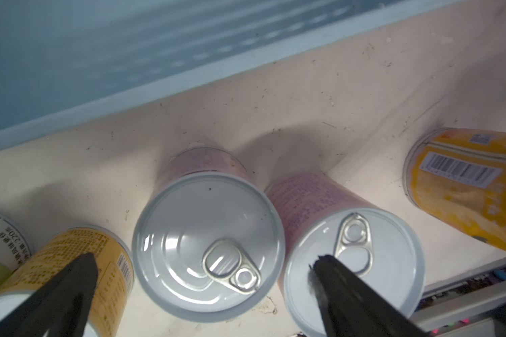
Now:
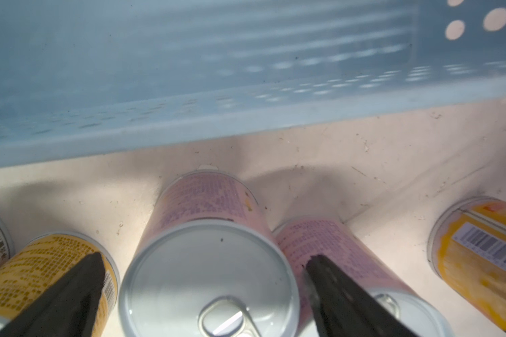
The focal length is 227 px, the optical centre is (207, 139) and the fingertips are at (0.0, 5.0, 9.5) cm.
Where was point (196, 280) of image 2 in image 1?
[194, 227]
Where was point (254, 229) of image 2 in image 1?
[236, 175]
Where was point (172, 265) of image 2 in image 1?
[172, 218]
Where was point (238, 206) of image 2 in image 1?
[223, 163]
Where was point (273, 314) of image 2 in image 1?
[265, 248]
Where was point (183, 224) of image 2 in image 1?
[175, 181]
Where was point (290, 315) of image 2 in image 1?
[279, 247]
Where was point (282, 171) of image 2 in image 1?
[262, 136]
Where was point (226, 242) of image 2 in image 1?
[213, 190]
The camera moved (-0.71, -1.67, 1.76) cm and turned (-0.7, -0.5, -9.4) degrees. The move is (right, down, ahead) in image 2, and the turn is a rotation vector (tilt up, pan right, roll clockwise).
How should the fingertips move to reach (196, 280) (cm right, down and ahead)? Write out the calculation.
Same point in image 1: (194, 227)
Lens distortion: small
Corrected for the turn = (194, 227) rotated by (0.7, 0.5, 9.4) degrees = (182, 221)
Parallax in y = 221 - 280 = -59 px
Pixels from centre = 221 - 139 = 82 px
Depth = (focal length * move down - pixels from centre * move ahead) / parallax = (227 * (-1.67) - 82 * 1.76) / (-59) = (-379.09 - 144.32) / (-59) = -523.41 / (-59) = 8.9 cm
Right of the camera ≈ -0.5 cm
Down from the camera ≈ 5.2 cm
Offset = (right, down, depth) - fingertips = (-0.5, 5.2, 8.9) - (0.0, 5.0, 9.5) = (-0.5, 0.2, -0.6) cm
Would closing now pinch that exact spot? yes
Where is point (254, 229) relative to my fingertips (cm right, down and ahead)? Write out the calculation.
Same point in image 1: (236, 175)
Lens distortion: small
Corrected for the turn = (236, 175) rotated by (0.7, 0.5, 9.4) degrees = (232, 177)
Parallax in y = 177 - 229 = -52 px
Pixels from centre = 177 - 139 = 38 px
Depth = (focal length * move down - pixels from centre * move ahead) / parallax = (227 * (-1.67) - 38 * 1.76) / (-52) = (-379.09 - 66.88) / (-52) = -445.97 / (-52) = 8.6 cm
Right of the camera ≈ 1.8 cm
Down from the camera ≈ 3.2 cm
Offset = (right, down, depth) - fingertips = (1.8, 3.2, 8.6) - (0.0, 5.0, 9.5) = (1.8, -1.8, -0.9) cm
Would closing now pinch that exact spot? no
